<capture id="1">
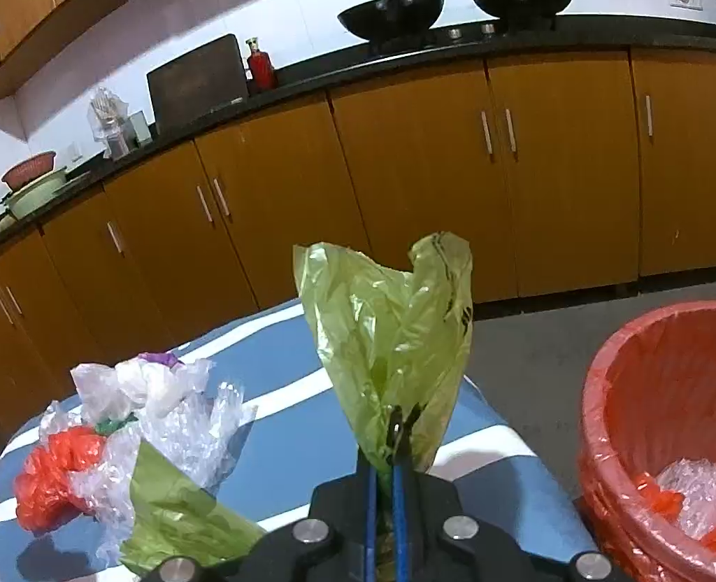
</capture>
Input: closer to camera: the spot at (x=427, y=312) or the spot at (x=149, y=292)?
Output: Closer: the spot at (x=427, y=312)
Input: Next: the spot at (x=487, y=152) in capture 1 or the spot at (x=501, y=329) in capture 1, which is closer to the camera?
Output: The spot at (x=487, y=152) in capture 1 is nearer the lens.
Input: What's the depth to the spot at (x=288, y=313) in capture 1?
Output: Close to 48 cm.
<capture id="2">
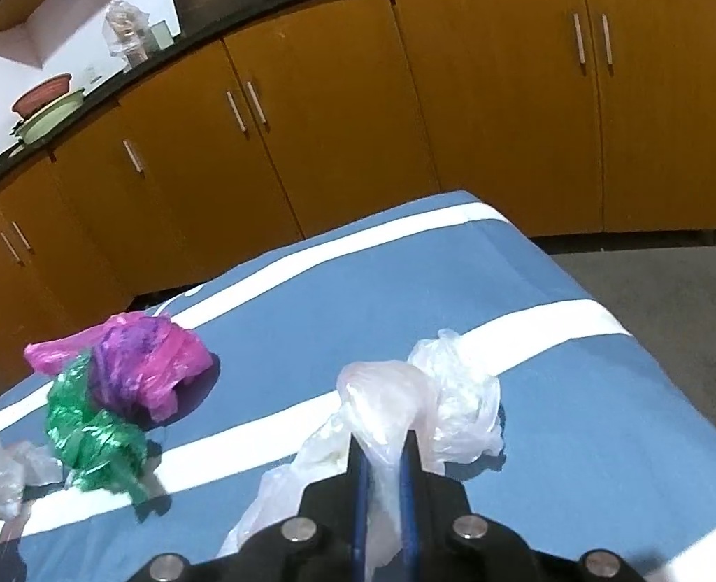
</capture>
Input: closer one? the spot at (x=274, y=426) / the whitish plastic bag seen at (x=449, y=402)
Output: The whitish plastic bag seen at (x=449, y=402) is nearer the lens.
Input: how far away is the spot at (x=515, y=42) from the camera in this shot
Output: The camera is 72 cm from the spot at (x=515, y=42).
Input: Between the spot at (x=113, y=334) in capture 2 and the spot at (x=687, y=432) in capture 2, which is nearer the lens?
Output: The spot at (x=687, y=432) in capture 2 is the nearer one.
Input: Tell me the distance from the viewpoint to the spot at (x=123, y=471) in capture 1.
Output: Depth: 23 cm.
